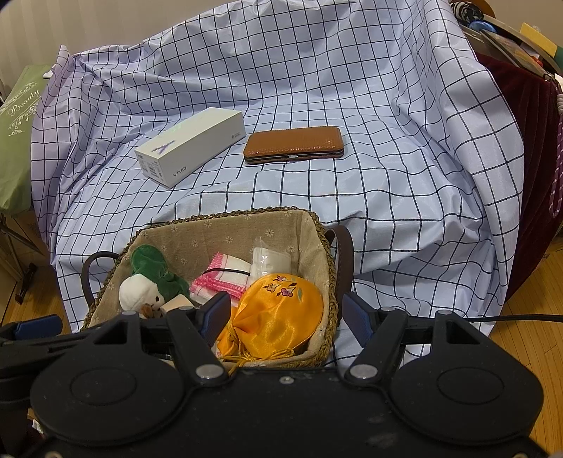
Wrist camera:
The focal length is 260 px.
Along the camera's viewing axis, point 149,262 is 25.9 cm out.
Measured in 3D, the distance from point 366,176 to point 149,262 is 28.2 cm.
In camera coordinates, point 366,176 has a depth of 32.8 cm.
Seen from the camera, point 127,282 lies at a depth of 23.0 cm.
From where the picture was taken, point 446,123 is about 27.7 cm away.
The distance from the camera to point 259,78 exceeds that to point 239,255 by 20.9 cm.
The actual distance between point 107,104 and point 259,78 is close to 40.3 cm.
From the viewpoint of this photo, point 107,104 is 50.0 cm away.
